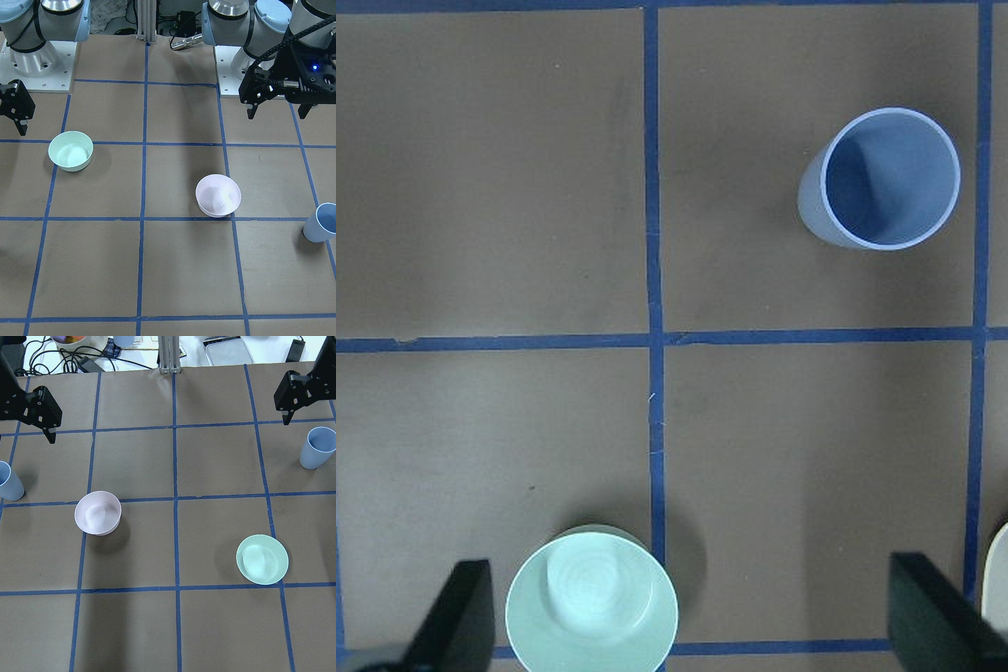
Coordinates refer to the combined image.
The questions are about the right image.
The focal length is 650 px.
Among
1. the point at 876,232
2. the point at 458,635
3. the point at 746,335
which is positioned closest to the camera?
the point at 458,635

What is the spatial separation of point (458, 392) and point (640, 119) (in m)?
0.23

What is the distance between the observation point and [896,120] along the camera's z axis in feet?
1.23

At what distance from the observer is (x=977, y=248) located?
0.48m

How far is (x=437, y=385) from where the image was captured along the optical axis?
467 millimetres

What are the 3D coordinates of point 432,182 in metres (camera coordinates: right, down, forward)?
(-0.169, -0.109, 0.453)

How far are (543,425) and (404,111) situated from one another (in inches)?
9.57

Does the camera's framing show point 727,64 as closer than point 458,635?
No

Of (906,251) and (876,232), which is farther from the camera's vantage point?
(906,251)

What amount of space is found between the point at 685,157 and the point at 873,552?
323mm

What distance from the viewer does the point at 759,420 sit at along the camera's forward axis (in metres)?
0.48

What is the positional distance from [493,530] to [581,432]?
0.10m

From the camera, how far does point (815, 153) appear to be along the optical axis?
1.531 ft

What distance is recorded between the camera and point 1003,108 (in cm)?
47.1

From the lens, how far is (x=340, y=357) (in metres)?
0.46

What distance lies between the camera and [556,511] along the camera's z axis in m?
0.48

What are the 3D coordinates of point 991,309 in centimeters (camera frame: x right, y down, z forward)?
(23.0, -2.0, 48.4)

